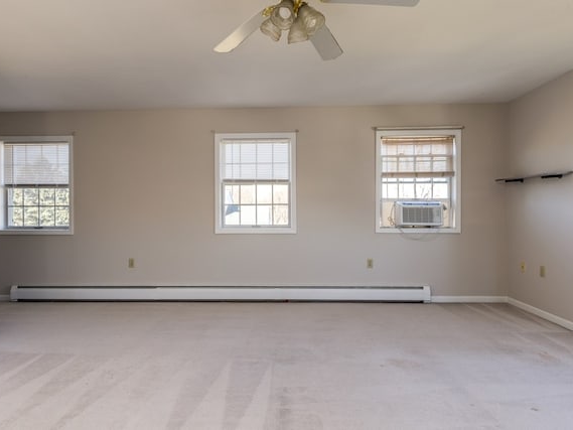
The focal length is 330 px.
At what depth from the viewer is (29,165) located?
4239 millimetres

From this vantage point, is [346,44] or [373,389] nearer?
[373,389]

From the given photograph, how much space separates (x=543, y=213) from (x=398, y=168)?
157 centimetres

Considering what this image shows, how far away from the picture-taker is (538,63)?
305 cm

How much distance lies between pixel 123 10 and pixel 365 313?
349cm

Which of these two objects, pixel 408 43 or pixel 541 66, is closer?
pixel 408 43

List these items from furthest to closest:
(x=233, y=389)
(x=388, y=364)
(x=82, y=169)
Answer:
(x=82, y=169) > (x=388, y=364) > (x=233, y=389)

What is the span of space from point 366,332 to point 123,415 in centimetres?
210

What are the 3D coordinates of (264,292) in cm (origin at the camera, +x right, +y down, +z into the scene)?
(-29, 98, 416)

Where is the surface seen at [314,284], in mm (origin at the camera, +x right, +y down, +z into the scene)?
(355, 888, 4223)

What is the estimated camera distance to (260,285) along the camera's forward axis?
13.8 feet

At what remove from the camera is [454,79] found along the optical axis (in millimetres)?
3362

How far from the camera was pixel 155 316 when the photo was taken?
11.6 feet

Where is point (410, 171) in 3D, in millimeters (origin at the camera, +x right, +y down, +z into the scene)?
(1572, -551, 4255)

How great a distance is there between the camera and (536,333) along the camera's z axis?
313 centimetres

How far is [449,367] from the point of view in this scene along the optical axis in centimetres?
243

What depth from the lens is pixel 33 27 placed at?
90.0 inches

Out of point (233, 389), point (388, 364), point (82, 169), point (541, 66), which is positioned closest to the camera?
point (233, 389)

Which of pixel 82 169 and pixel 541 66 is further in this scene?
pixel 82 169

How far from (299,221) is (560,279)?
9.06 ft

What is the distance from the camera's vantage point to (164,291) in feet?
13.6

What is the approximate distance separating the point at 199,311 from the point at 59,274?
2.05 m

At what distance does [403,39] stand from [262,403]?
2735 millimetres
